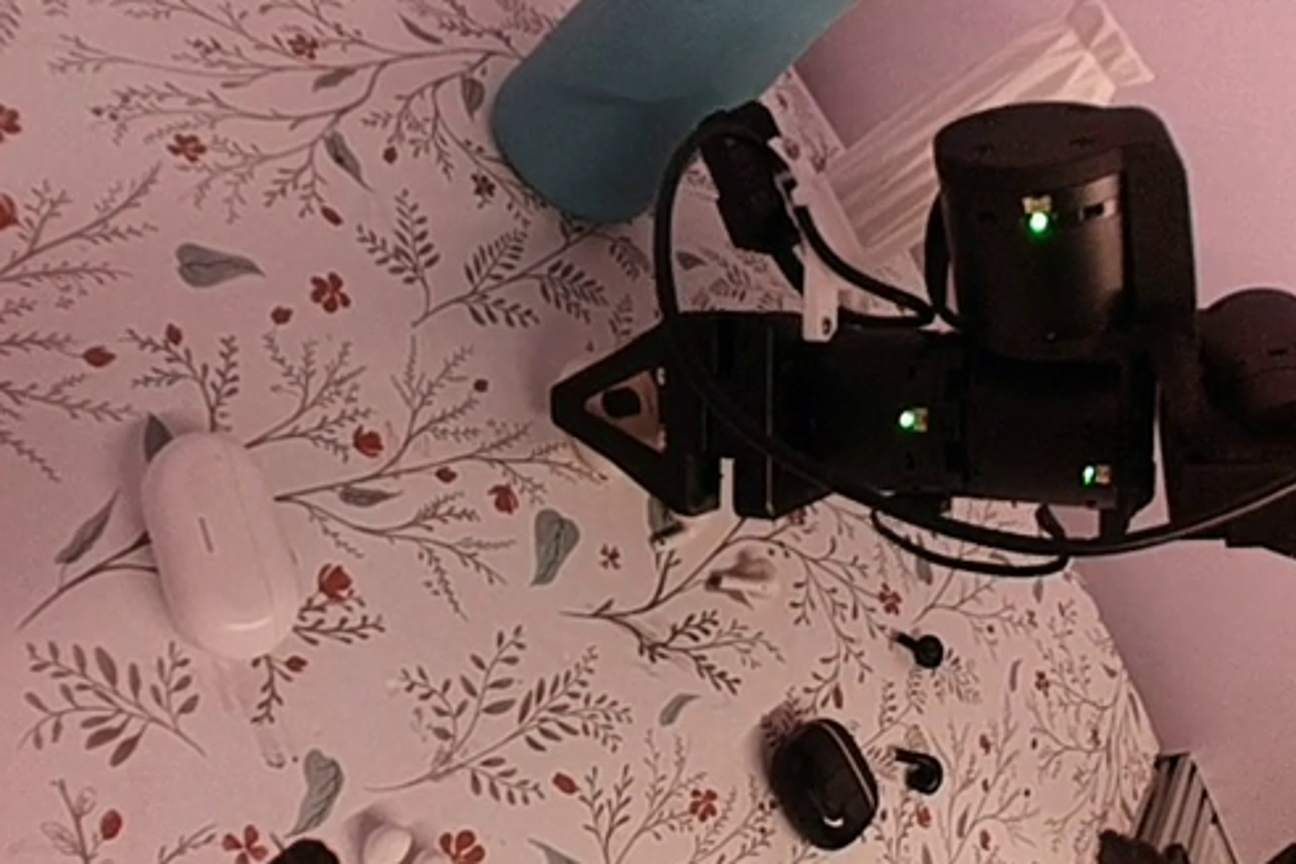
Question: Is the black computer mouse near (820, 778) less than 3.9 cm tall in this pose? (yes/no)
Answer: Yes.

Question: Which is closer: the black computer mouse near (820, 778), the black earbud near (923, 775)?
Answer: Comparing the black computer mouse near (820, 778) with the black earbud near (923, 775), the nearer to the camera is the black computer mouse.

